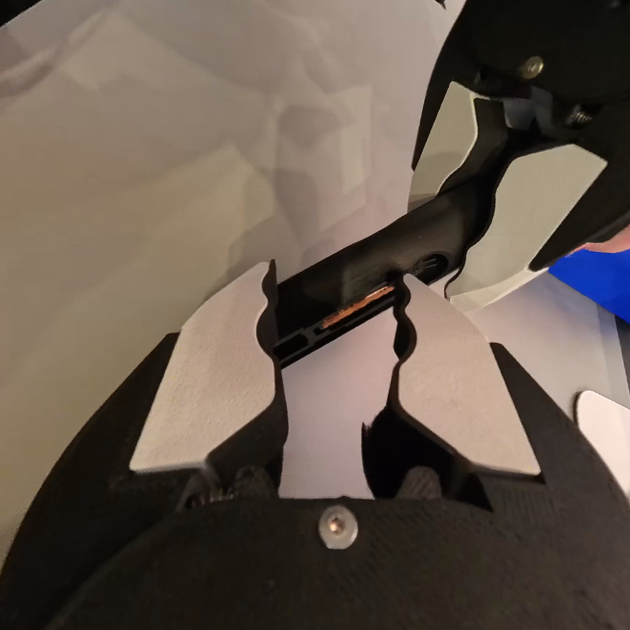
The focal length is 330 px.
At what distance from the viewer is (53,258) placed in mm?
159

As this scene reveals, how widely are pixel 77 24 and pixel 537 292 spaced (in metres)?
0.41

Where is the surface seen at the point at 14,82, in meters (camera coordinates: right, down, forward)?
(-0.153, -0.120, 0.174)

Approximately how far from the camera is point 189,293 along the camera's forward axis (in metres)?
0.18

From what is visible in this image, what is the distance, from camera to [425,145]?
14.0 cm

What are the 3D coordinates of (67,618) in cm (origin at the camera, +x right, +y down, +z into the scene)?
(-3.0, 3.7, 4.5)

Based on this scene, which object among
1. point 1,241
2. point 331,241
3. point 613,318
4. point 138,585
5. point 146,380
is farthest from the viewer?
point 613,318

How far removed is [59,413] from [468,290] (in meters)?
0.18

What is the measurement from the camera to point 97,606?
0.150 ft

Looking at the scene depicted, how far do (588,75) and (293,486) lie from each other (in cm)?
19.6

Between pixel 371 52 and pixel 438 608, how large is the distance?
0.42m

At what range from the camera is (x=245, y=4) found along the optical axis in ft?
0.86

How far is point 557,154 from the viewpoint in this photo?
94 mm

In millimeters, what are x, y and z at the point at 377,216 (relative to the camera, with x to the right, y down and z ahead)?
(50, -79, 253)

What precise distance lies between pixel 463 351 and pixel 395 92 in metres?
0.33

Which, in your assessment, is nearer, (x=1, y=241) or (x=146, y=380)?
(x=146, y=380)

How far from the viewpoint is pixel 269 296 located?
0.12 metres

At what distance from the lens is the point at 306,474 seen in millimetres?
176

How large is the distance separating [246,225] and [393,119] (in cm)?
20.3

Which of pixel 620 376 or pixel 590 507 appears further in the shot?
pixel 620 376

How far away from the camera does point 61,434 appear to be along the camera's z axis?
143 mm

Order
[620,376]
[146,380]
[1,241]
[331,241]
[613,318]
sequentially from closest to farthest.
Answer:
[146,380] → [1,241] → [331,241] → [620,376] → [613,318]

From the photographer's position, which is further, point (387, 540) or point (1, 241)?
point (1, 241)
